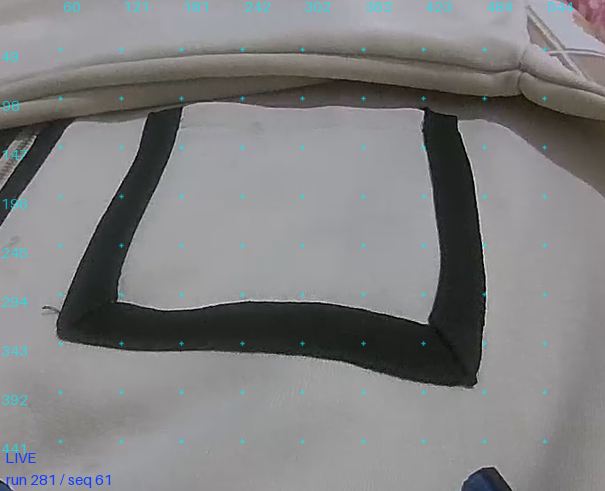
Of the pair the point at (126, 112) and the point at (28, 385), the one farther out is the point at (126, 112).
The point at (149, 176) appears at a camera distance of 186 mm.
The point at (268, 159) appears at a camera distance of 189 mm.
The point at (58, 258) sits 156 mm from the camera.
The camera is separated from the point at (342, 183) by 179 mm.
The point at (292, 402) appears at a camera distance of 120 mm.
